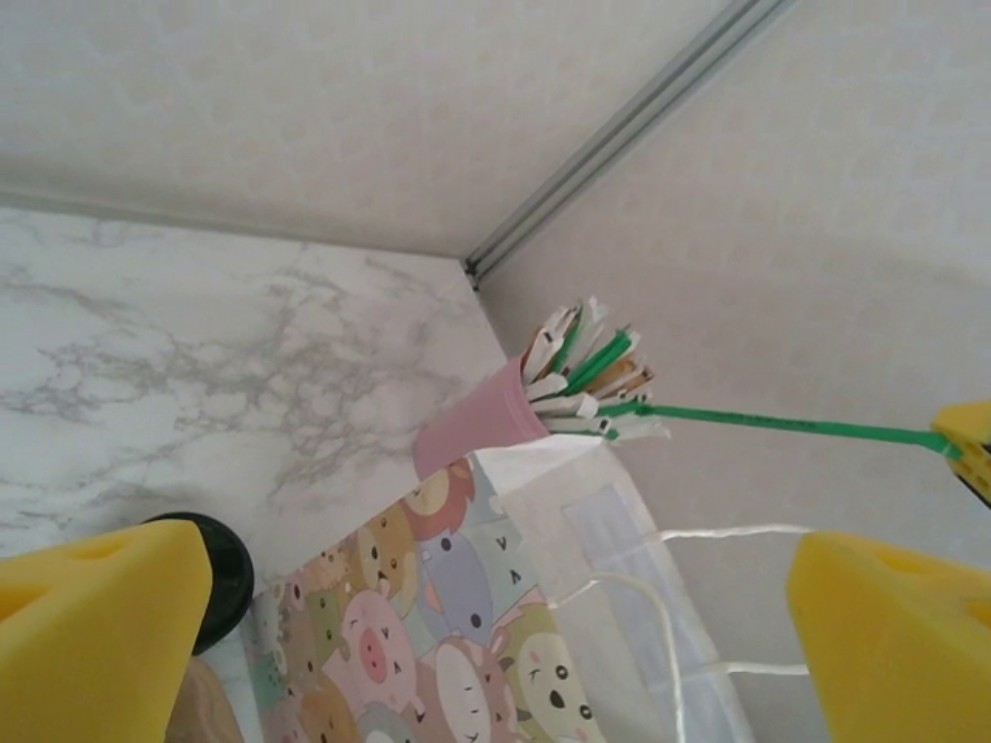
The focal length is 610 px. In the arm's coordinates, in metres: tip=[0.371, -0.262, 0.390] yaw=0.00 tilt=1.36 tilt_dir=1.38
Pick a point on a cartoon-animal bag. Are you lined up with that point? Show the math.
Cartoon-animal bag: pixel (414, 633)
Spot straight below the gripper: below the image
Gap right in the image: about 0.106 m
Gap up in the image: about 0.065 m
Image right, in the arm's axes = (cos(yaw), sin(yaw)) = (cos(0.00), sin(0.00)) = (1.000, 0.000)
Image up, in the arm's axes = (-sin(yaw), cos(yaw)) = (0.000, 1.000)
Move = gap right * image right + gap up * image up = 0.106 * (1.000, 0.000) + 0.065 * (0.000, 1.000) = (0.106, 0.065) m
Goal = tip + move = (0.371, -0.262) + (0.106, 0.065) = (0.477, -0.197) m
Length of the move = sqrt(0.106^2 + 0.065^2) = 0.124 m
Lined up (within 0.02 m)? 0.124 >= 0.02, so no
